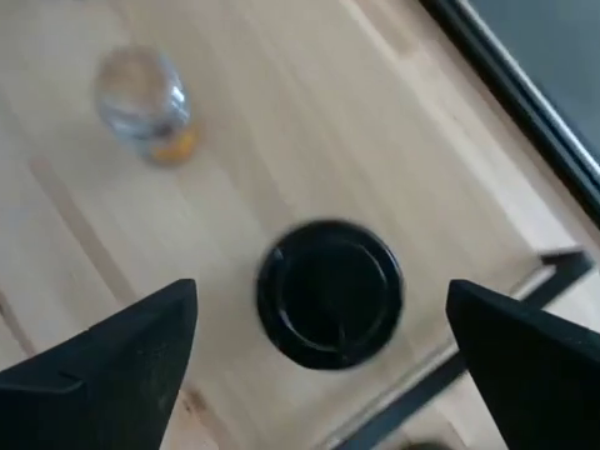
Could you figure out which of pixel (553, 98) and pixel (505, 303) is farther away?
Pixel (553, 98)

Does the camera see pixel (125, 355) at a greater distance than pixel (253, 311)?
No

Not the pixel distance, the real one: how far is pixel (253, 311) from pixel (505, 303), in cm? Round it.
15cm

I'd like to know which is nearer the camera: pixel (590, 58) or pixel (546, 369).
Pixel (546, 369)

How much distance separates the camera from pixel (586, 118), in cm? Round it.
127cm

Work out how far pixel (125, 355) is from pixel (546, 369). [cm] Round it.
7cm

